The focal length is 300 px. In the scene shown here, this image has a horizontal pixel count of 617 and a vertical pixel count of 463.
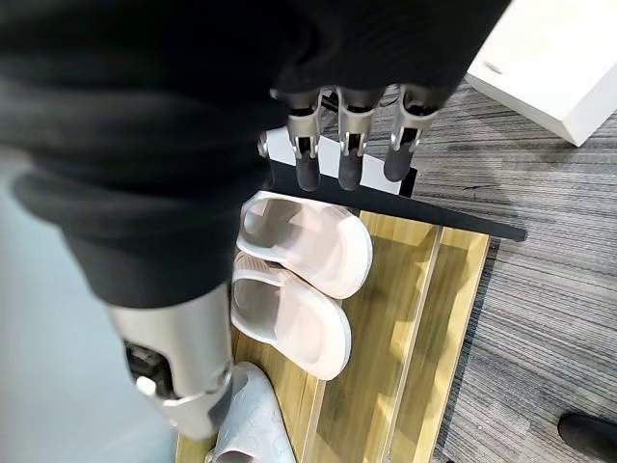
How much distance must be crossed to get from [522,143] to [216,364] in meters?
0.751

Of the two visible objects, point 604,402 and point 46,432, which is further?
point 604,402

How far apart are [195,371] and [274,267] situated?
1.071 feet

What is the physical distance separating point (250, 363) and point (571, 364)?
554 mm

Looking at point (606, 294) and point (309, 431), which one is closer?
point (309, 431)

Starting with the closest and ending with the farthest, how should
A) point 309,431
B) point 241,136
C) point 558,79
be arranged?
point 241,136
point 309,431
point 558,79

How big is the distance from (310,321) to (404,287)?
0.686 feet

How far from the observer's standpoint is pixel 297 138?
150 mm

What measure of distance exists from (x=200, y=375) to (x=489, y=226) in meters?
0.542

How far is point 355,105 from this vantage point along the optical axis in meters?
0.137

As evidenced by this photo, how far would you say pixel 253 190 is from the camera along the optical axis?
0.205 ft

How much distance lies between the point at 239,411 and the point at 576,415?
0.564 m

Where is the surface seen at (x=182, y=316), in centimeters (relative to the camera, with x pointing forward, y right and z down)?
(6.4, -2.4, 1.5)

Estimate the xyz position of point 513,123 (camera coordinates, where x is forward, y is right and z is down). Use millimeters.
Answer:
(621, 452, -251)

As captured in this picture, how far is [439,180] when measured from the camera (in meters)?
0.739

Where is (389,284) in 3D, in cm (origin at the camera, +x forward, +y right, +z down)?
(49.8, 15.8, 6.3)

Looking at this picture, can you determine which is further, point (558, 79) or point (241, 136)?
point (558, 79)

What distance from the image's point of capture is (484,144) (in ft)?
2.175

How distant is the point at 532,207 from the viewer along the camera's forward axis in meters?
0.585

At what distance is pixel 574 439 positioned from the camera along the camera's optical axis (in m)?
0.485

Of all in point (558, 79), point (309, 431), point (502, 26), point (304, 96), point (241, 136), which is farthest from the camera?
point (502, 26)

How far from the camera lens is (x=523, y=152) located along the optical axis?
604 mm

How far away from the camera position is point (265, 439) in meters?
0.372
